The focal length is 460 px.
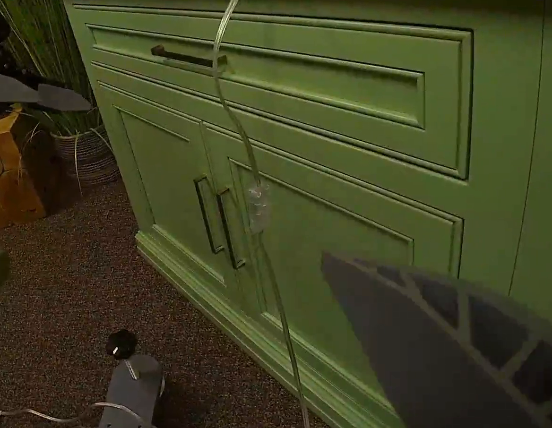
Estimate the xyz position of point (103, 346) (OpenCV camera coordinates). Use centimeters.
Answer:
(-39.0, 32.0, 105.8)

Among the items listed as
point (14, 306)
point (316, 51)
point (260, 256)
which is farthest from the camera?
point (14, 306)

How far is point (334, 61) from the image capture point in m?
0.455

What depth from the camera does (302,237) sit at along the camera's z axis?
0.678m

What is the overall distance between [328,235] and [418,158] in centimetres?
20.2

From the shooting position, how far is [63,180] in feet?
5.329

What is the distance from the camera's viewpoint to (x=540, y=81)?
1.094 feet

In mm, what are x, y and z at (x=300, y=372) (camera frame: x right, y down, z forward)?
(47, 290, 890)

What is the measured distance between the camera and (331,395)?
2.775 ft

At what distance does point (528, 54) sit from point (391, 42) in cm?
11.3

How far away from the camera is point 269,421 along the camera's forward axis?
90.5 cm

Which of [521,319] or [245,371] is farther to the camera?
[245,371]

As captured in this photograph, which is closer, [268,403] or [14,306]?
[268,403]

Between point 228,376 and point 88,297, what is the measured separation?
448 mm

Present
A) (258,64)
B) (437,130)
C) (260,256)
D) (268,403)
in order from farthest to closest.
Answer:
(268,403), (260,256), (258,64), (437,130)

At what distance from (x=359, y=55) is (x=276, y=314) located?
559mm

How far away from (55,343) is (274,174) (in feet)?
2.541

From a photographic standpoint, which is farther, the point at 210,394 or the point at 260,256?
the point at 210,394

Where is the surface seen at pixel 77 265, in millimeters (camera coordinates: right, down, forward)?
(-565, 166, 1287)

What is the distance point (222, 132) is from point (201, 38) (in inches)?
5.79

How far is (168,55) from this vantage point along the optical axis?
65.5cm

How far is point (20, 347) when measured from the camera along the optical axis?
3.474ft

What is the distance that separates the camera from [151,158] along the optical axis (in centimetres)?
95.5
